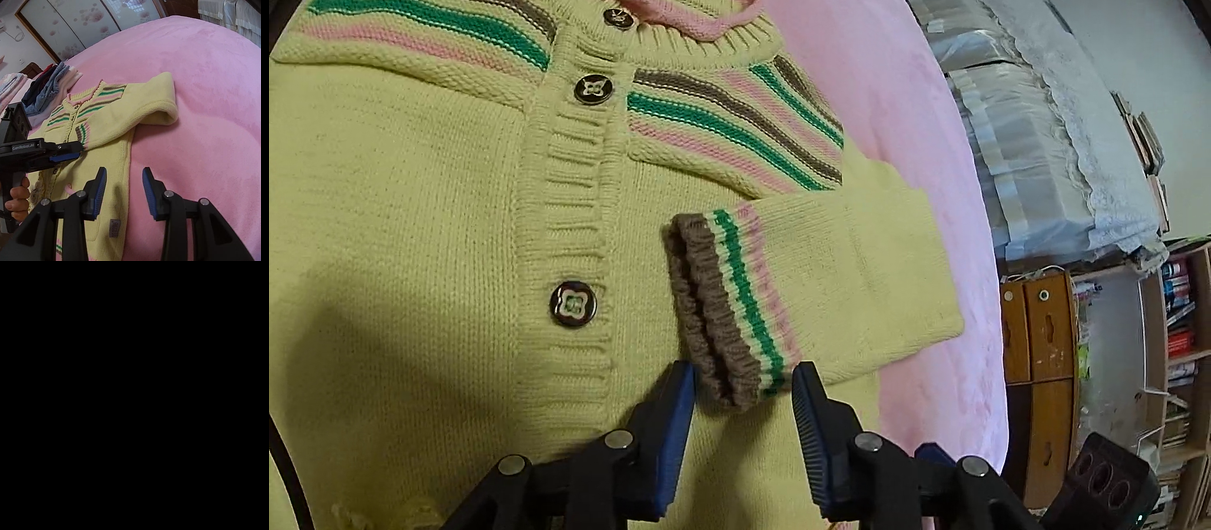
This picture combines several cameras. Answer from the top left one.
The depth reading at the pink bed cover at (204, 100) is 16.4 cm.
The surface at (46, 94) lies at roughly 33.6 cm from the camera.
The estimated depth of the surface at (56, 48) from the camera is 164.3 cm.
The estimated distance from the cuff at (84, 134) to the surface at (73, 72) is 41.0 cm.
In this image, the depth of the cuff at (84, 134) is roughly 22.1 cm.
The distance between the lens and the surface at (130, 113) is 17.2 cm.
